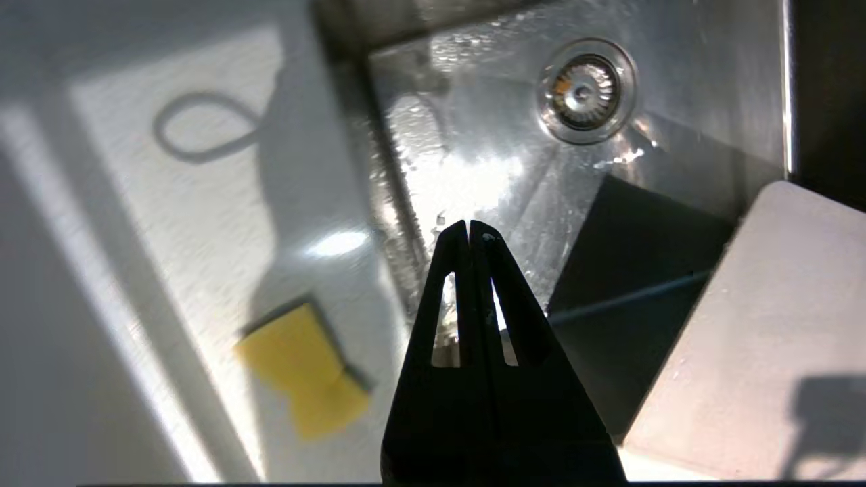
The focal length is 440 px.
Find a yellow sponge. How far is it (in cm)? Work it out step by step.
Pixel: (287, 350)
Edges: (269, 322), (338, 429)
Apparent span = sqrt((338 - 269)^2 + (429 - 322)^2) = 127 px
True span ≈ 10.0 cm
Distance from the camera = focal length * true span / apparent span = 440 * 10.0 / 127 = 34.6 cm
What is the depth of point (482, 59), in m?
0.505
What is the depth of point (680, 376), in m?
0.362
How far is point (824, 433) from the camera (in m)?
0.395
